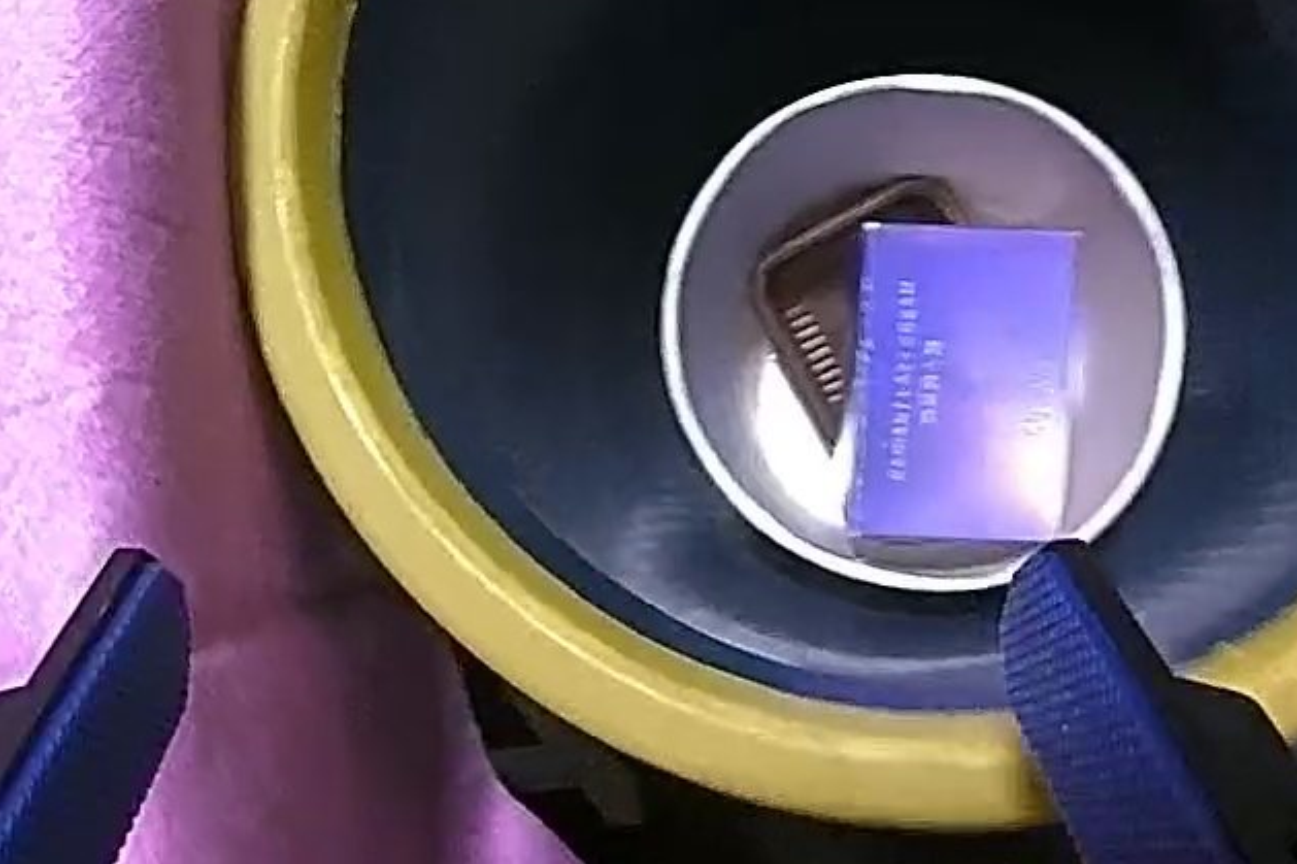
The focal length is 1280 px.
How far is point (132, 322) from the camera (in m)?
0.16
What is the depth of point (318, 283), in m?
0.19
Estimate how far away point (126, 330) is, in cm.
15.9
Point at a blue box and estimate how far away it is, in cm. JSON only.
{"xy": [966, 386], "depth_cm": 29.4}
